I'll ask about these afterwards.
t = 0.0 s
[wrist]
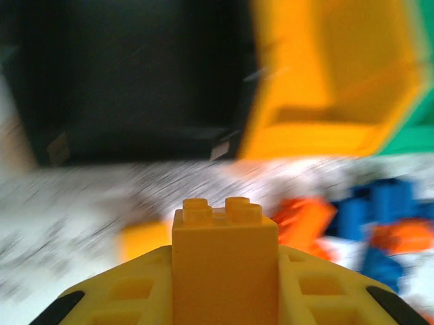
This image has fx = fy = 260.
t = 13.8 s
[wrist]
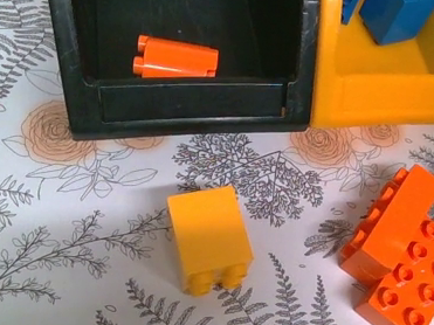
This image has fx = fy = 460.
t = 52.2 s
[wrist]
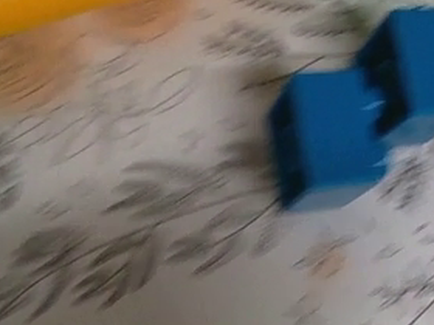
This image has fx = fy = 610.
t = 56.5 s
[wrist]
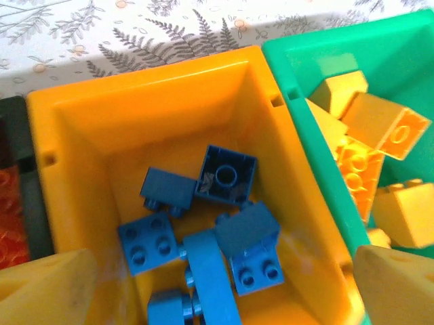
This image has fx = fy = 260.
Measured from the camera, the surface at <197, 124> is 19 cm away.
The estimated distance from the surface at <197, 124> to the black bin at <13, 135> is 11 cm.
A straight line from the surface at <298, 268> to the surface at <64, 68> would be 23 cm long.
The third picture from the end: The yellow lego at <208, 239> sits 20 cm from the camera.
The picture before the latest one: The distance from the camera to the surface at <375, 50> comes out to 18 cm.
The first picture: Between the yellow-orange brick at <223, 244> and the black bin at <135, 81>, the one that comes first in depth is the yellow-orange brick.
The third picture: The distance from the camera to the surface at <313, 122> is 15 cm.
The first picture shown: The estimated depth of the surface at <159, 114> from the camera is 19 cm.
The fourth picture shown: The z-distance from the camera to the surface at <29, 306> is 6 cm.
